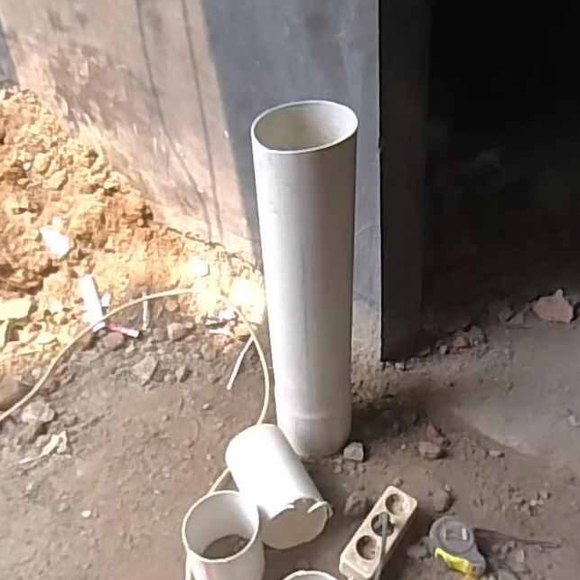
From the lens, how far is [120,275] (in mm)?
1684

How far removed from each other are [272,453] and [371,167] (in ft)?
1.686

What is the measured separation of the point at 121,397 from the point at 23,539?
364mm

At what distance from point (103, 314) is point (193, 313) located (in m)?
0.233

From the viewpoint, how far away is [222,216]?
1.463 metres

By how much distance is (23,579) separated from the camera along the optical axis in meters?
1.031

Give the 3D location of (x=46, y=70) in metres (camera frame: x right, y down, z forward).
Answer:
(-0.706, -0.636, 1.771)

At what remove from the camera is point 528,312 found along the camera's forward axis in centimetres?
139.1

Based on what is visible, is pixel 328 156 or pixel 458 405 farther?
pixel 458 405

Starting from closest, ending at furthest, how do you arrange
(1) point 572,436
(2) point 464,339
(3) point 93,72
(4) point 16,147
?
(1) point 572,436 → (2) point 464,339 → (3) point 93,72 → (4) point 16,147

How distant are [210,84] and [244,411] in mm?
689

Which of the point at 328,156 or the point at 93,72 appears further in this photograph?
the point at 93,72

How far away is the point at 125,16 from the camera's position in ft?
4.507

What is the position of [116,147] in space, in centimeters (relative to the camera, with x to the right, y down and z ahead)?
(-47.7, -39.3, 168.5)

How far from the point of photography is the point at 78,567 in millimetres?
1042

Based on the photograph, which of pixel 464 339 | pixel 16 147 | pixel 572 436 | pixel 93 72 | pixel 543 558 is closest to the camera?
pixel 543 558

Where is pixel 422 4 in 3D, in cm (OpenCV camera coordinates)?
(21.5, -46.4, 97.1)

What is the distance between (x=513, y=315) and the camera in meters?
1.391

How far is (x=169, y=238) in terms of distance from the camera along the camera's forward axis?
167.6 centimetres

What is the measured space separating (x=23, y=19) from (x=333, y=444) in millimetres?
1459

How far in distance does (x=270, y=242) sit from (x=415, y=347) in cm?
56.2

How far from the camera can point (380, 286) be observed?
1.172 meters

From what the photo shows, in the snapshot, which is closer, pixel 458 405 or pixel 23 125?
pixel 458 405
